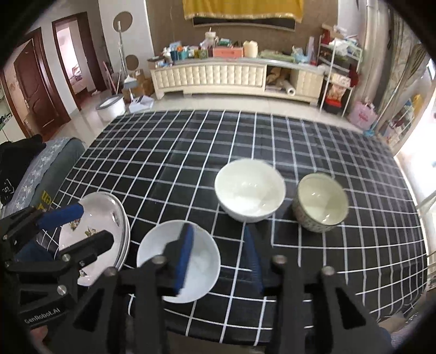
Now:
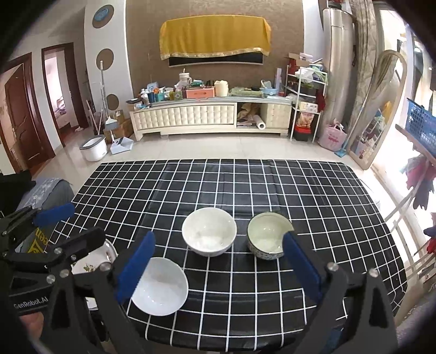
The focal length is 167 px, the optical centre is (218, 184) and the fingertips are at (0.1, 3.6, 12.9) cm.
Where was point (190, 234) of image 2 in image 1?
[224, 191]
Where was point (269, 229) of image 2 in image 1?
[317, 195]
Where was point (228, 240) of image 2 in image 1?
[271, 203]
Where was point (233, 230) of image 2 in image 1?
[280, 191]
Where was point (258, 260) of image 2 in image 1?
[304, 232]
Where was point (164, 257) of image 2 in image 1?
[188, 220]
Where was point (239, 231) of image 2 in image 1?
[287, 193]
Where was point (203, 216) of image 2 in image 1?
[241, 171]
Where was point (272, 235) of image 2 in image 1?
[320, 203]
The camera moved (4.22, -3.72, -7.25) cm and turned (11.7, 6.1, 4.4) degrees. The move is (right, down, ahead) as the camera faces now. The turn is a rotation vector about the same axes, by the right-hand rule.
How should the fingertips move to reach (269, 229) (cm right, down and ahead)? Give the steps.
In image 1: (317, 195)
Lens distortion: too large to triangulate
Depth by eye ≈ 35.2 cm
Right of the camera ≈ 11.2 cm
Down from the camera ≈ 10.0 cm
From the fingertips = (right, down, depth) - fingertips = (11.2, 10.0, 35.2) - (0.1, 3.6, 12.9) = (11.1, 6.4, 22.3) cm
Between the fingers? no
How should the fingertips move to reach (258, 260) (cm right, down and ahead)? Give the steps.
In image 1: (304, 232)
Lens distortion: too large to triangulate
Depth by eye ≈ 31.7 cm
Right of the camera ≈ 8.3 cm
Down from the camera ≈ 15.8 cm
From the fingertips = (right, down, depth) - fingertips = (8.3, 15.8, 31.7) - (0.1, 3.6, 12.9) = (8.2, 12.2, 18.8) cm
Between the fingers? no
